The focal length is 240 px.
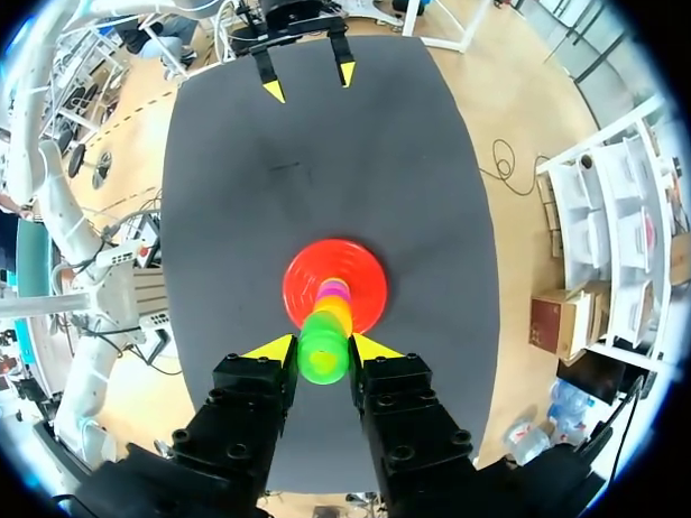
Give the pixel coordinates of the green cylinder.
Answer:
(323, 360)

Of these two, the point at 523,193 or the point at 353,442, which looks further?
the point at 523,193

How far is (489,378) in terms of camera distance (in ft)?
1.253

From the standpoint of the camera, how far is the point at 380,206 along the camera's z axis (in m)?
0.395

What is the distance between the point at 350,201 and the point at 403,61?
376mm

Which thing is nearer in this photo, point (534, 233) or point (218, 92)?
point (218, 92)

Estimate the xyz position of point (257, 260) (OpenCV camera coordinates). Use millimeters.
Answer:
(-155, 4, 401)

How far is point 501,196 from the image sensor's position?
43.34 inches

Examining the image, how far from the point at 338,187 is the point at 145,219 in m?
1.018

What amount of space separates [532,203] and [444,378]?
1.315m

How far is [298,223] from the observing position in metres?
0.399

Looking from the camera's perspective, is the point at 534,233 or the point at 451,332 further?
the point at 534,233

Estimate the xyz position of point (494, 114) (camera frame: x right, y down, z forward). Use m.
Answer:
(0.978, -0.911, 1.094)

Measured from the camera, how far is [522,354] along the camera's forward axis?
1101 millimetres

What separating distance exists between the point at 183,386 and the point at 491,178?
2.312 meters

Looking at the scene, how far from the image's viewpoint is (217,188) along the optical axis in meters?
0.403

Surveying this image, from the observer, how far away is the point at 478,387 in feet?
1.257

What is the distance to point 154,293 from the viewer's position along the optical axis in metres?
0.539
